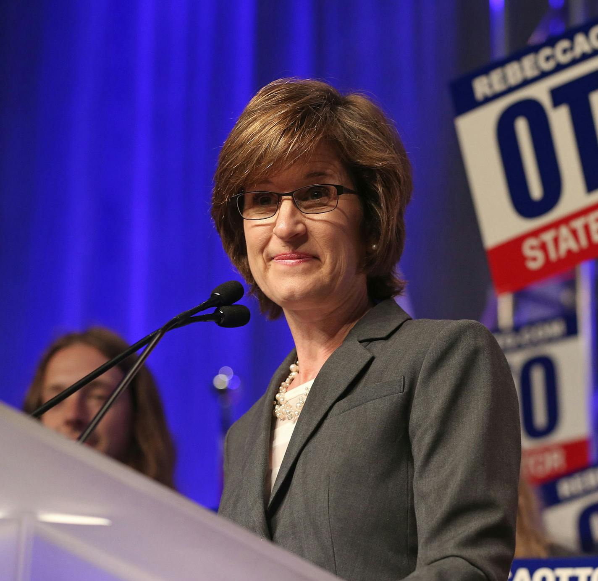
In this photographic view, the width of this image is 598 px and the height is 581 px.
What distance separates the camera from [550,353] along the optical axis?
19.9ft

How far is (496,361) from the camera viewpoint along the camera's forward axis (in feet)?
8.07

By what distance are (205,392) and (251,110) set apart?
16.8ft

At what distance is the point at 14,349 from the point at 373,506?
21.8 ft

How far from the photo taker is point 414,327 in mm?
2754

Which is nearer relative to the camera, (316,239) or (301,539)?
(301,539)

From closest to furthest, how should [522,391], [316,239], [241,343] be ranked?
[316,239] → [522,391] → [241,343]

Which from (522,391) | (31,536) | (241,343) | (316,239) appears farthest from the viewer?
(241,343)

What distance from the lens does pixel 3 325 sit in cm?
894

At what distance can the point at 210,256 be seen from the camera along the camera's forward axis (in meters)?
8.22

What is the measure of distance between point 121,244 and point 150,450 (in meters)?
2.95

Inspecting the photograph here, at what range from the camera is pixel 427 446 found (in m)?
2.31

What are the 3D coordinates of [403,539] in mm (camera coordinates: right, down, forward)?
(146, 348, 2385)

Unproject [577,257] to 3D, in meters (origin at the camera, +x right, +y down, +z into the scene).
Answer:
(1.01, -0.12, 6.19)

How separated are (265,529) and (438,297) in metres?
4.23

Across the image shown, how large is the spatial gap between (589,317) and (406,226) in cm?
135

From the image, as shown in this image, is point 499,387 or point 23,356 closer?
point 499,387

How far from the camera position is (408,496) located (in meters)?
2.40

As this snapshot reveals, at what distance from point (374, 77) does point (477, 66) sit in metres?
0.72

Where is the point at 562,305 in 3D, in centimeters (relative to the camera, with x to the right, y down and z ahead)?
(95, 6, 613)

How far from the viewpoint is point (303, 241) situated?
295 centimetres

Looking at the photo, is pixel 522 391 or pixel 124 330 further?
pixel 124 330

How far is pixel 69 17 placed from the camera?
9.27 metres
